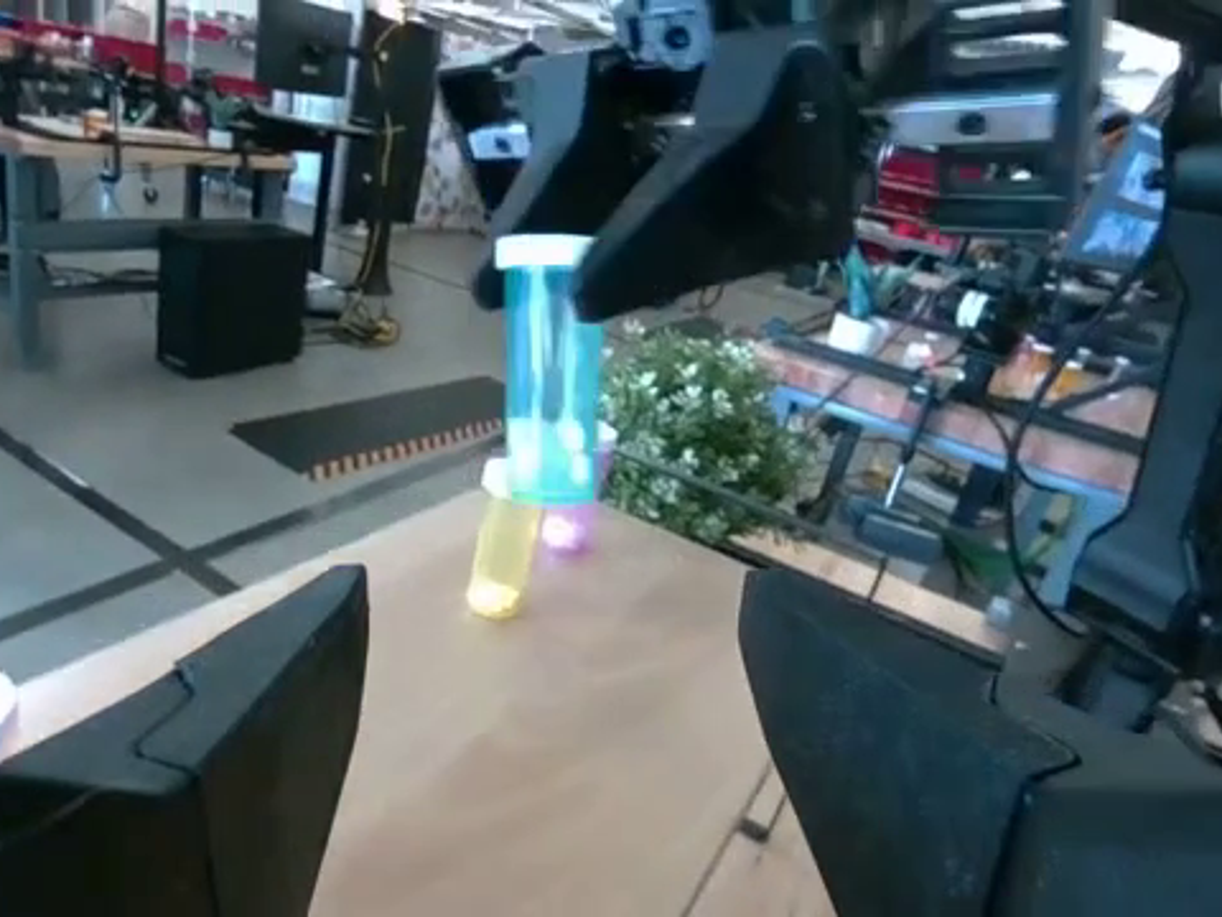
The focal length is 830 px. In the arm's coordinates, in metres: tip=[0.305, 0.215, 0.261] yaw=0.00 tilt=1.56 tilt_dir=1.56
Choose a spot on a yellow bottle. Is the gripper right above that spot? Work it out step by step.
Yellow bottle: pixel (505, 559)
Where the gripper would land: below the picture
Offset right in the picture ≈ 0.009 m
Offset up in the picture ≈ 0.200 m
Picture right, in the arm's axes = (cos(yaw), sin(yaw)) = (cos(0.00), sin(0.00)) = (1.000, 0.000)
Picture up, in the arm's axes = (-sin(yaw), cos(yaw)) = (0.000, 1.000)
Move = offset right × picture right + offset up × picture up = 0.009 × (1.000, 0.000) + 0.200 × (0.000, 1.000) = (0.009, 0.200) m
New position = tip + move = (0.305, 0.215) + (0.009, 0.200) = (0.314, 0.415) m
Distance to move = √(0.009² + 0.200²) = 0.200 m
Lined up (within 0.02 m)? 0.200 ≥ 0.02, so no
